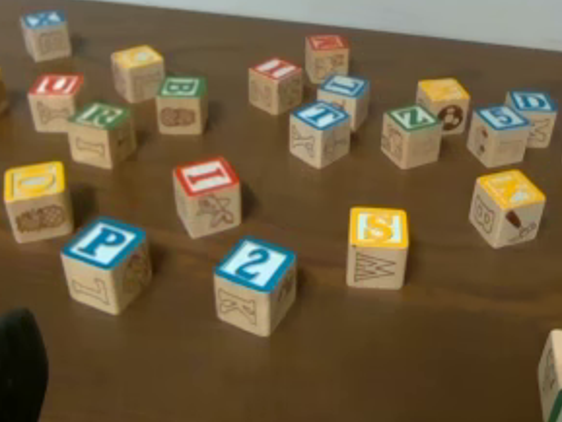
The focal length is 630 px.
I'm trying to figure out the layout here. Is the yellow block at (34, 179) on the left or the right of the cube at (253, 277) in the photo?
Left
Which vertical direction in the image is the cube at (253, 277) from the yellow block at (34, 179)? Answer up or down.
Down
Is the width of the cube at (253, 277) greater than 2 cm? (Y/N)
Y
